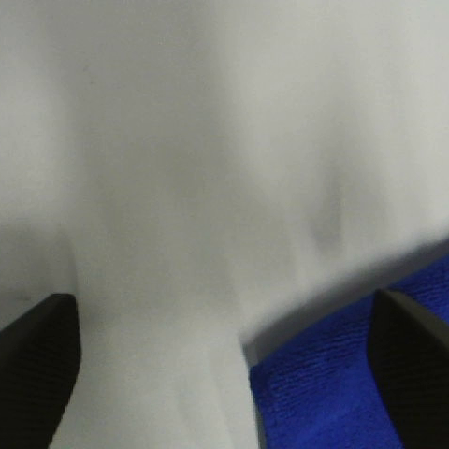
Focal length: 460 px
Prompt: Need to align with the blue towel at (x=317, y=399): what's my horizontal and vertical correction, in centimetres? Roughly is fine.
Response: 3 centimeters to the right, 4 centimeters down

